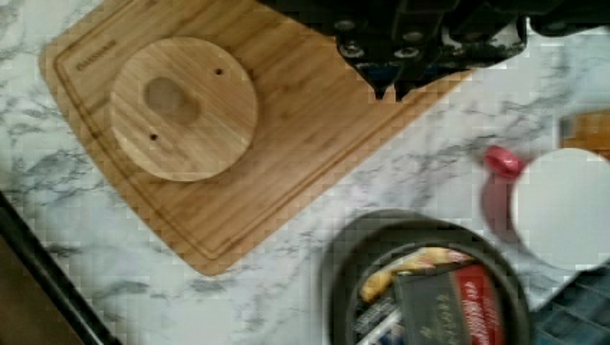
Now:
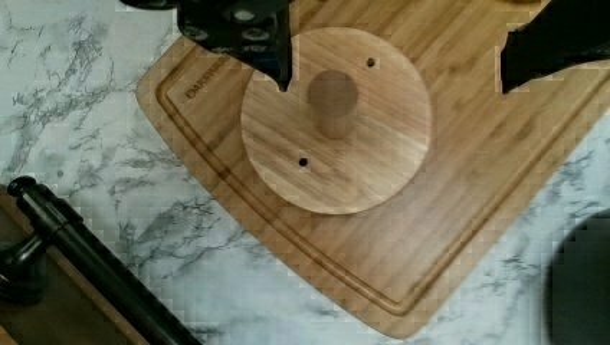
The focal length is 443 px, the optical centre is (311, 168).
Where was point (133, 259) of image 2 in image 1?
[19, 187]
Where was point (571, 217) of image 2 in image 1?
[355, 211]
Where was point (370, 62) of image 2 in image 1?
[218, 71]
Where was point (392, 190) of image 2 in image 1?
[215, 170]
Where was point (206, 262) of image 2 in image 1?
[76, 199]
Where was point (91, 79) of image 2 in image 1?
[6, 39]
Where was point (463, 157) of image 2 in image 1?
[281, 154]
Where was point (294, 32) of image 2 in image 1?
[171, 33]
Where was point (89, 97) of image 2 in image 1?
[3, 53]
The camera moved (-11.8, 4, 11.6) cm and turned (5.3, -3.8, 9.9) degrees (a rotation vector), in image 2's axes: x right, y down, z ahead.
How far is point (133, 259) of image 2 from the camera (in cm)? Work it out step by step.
In image 1: (19, 187)
Lens distortion: small
Corrected for the turn = (19, 187) rotated by (-5.3, 3.8, -9.9) degrees = (67, 273)
Parallax in x = 67 - 133 = -66 px
Pixels from centre = 67 - 311 = -244 px
Depth = (focal length * move right - pixels from centre * move ahead) / parallax = (443 * (-11.8) - (-244) * 11.6) / (-66) = (-5227.4 - (-2830.4)) / (-66) = -2397 / (-66) = 36.3 cm
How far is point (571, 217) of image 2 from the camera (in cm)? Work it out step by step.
In image 1: (355, 211)
Lens distortion: small
Corrected for the turn = (355, 211) rotated by (-5.3, 3.8, -9.9) degrees = (396, 242)
Parallax in x = 396 - 571 = -175 px
Pixels from centre = 396 - 311 = 85 px
Depth = (focal length * move right - pixels from centre * move ahead) / parallax = (443 * (-11.8) - 85 * 11.6) / (-175) = (-5227.4 - 986) / (-175) = -6213.4 / (-175) = 35.5 cm
